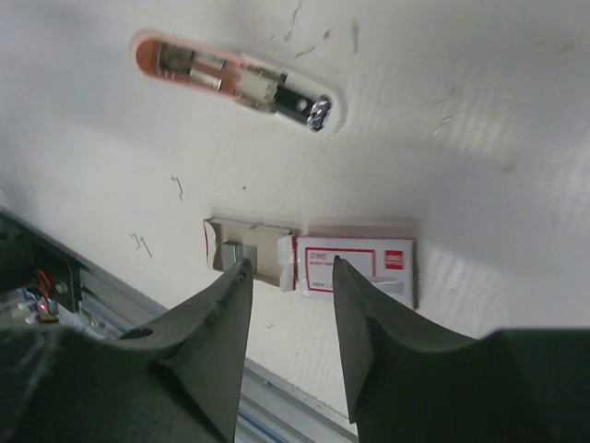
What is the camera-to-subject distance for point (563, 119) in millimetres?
146

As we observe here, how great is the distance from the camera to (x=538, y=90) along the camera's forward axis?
0.148 metres

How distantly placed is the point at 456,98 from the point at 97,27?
0.281m

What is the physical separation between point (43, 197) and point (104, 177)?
132 millimetres

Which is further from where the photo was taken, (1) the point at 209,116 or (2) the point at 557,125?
(1) the point at 209,116

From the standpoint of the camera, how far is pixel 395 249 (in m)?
0.185

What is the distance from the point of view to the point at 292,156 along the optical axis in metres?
0.218

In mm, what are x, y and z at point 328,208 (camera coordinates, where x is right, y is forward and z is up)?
(19, 213, 9)

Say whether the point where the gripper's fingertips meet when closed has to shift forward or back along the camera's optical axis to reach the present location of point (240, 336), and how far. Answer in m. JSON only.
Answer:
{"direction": "back", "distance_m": 0.037}

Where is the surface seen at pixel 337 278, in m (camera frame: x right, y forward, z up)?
(0.015, 0.131, -0.020)

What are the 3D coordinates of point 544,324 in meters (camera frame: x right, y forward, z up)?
(0.117, 0.167, -0.047)

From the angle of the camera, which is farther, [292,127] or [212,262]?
[212,262]

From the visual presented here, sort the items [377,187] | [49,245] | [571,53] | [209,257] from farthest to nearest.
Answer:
[49,245]
[209,257]
[377,187]
[571,53]

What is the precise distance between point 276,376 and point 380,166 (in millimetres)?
179

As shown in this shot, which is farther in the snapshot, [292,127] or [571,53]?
[292,127]

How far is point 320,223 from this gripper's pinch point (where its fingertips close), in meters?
0.073

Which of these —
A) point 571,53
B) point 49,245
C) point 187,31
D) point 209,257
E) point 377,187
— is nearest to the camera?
point 571,53

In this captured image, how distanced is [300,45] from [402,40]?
5.7 cm

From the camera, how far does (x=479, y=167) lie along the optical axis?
6.53 inches

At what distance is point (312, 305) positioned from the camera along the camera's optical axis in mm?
237

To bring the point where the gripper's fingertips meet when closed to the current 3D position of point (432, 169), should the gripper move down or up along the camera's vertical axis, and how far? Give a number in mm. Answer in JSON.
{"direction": "up", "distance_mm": 45}

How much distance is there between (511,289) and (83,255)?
39.9 cm

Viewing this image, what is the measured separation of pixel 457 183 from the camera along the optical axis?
0.173 m

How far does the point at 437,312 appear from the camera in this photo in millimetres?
193

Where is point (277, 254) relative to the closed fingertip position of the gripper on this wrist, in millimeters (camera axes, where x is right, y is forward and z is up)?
(-12, 93, -3)

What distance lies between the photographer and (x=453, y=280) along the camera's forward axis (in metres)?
0.185

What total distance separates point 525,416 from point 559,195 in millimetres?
155
